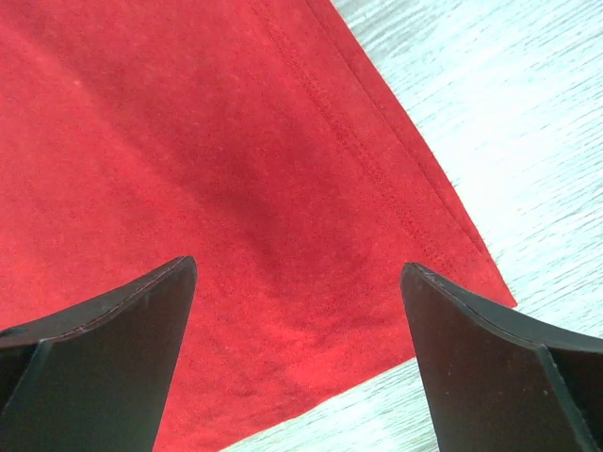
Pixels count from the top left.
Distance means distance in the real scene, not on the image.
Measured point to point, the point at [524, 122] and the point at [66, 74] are 0.25 metres apart.
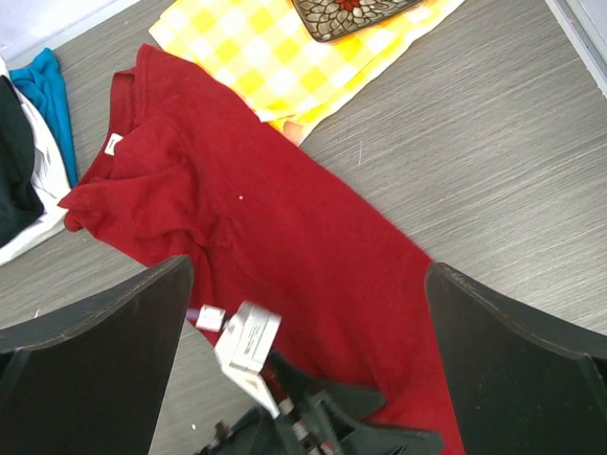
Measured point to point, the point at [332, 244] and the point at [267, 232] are 0.07 metres apart.
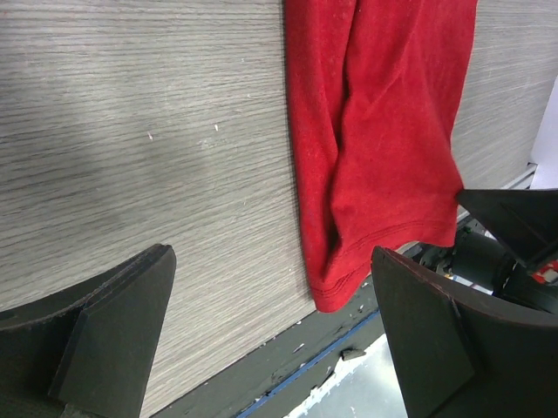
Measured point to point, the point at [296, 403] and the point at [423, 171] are 0.25 metres apart.
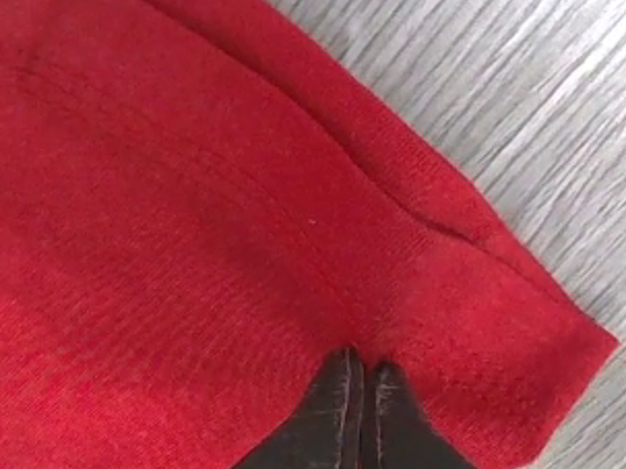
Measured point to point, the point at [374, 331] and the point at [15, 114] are 0.08 metres apart.
